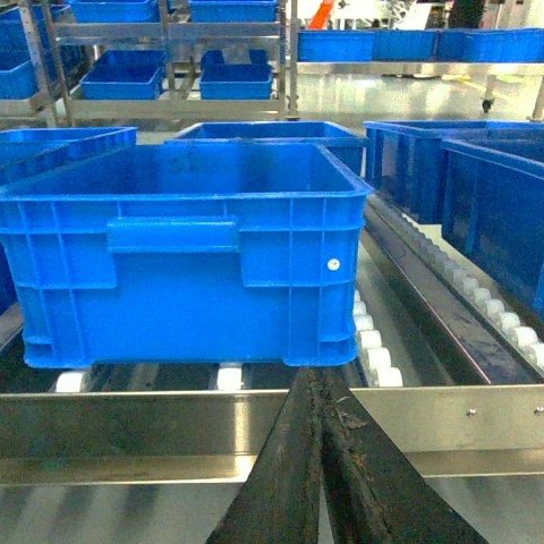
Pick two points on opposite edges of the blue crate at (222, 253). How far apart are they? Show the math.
Real size ≈ 29.4 cm
Edges: (9, 256), (356, 252)
Apparent size = √((356 - 9)² + (256 - 252)²) = 347 px
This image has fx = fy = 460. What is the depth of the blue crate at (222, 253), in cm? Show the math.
Depth = focal length × real size / apparent size = 460 × 29.4 / 347 = 39.0 cm
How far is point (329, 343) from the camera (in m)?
0.41
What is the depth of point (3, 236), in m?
0.38
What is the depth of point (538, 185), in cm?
50.5
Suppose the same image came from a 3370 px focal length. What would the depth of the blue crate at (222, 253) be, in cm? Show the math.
Depth = focal length × real size / apparent size = 3370 × 29.4 / 347 = 285.5 cm
